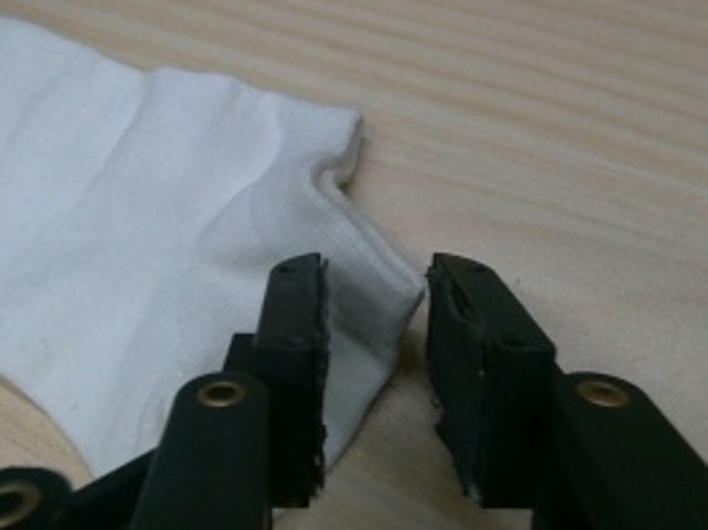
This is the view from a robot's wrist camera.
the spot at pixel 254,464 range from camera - 2.2 inches
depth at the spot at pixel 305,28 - 6.0 inches
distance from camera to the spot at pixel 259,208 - 4.3 inches
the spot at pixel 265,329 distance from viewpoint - 2.9 inches
